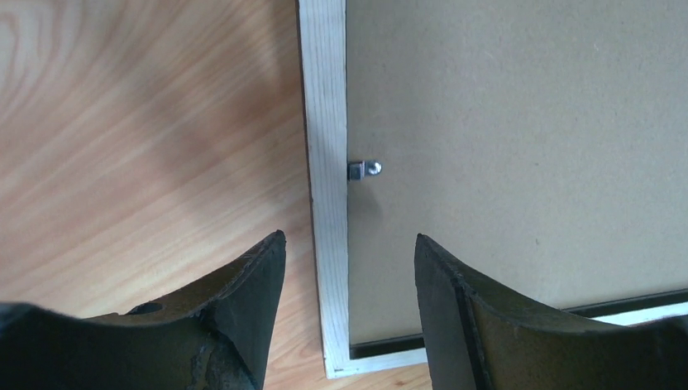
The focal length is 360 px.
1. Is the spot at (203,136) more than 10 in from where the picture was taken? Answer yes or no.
no
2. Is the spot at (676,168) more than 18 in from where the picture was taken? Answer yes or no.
no
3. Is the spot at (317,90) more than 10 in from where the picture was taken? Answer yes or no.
no
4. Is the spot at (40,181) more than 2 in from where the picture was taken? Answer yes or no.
yes
